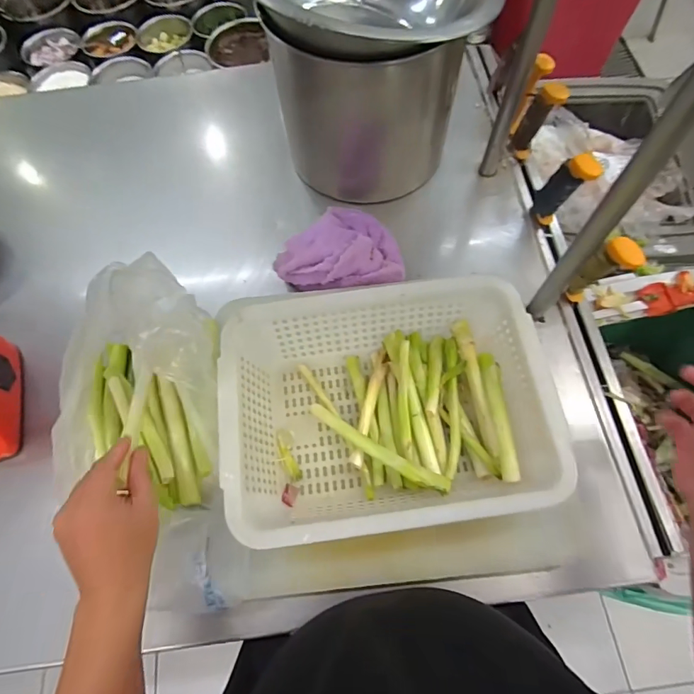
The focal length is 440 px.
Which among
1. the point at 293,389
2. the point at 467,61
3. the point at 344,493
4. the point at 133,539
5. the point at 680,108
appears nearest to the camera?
the point at 680,108

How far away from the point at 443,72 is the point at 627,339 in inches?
30.64

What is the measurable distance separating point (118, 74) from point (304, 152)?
1.861 feet

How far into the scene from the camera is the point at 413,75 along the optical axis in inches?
20.95

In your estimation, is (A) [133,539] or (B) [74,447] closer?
(A) [133,539]

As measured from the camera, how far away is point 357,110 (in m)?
0.570

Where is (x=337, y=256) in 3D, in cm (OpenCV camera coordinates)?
(-1.3, -11.9, 57.1)

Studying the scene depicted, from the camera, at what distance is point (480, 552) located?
461mm

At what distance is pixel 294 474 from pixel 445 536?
0.171 metres

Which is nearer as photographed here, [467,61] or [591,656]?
[467,61]

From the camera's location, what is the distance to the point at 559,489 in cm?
38.1

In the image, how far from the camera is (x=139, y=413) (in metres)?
0.448

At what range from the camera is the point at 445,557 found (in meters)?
0.453

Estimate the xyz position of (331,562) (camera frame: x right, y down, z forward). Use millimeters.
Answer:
(-16, 214, 433)

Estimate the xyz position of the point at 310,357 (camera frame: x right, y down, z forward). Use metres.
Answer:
(-0.044, 0.013, 0.526)

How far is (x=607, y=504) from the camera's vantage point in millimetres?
495

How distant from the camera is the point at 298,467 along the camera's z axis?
1.587ft

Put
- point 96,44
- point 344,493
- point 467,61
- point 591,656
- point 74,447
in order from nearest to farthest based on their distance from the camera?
point 74,447 → point 344,493 → point 467,61 → point 96,44 → point 591,656

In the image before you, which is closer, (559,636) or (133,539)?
(133,539)

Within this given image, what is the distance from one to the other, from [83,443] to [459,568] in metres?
0.393

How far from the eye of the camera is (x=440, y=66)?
0.532 metres

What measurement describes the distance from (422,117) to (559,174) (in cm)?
19.7

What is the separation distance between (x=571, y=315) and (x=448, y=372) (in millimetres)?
223
